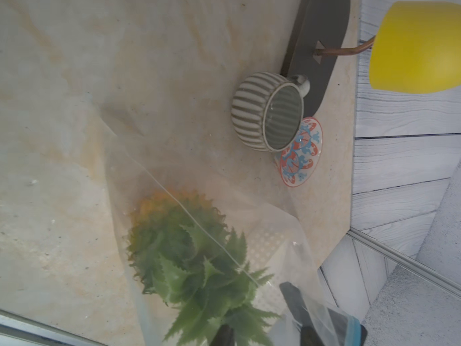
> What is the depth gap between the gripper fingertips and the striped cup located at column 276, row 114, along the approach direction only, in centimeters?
About 29.0 cm along the axis.
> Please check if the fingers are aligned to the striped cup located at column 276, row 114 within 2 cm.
No
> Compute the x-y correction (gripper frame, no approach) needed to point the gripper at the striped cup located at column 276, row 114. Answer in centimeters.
It's 2.4 cm to the right and 5.1 cm up.
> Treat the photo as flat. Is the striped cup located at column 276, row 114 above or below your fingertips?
In the photo, the striped cup located at column 276, row 114 is above the fingertips.
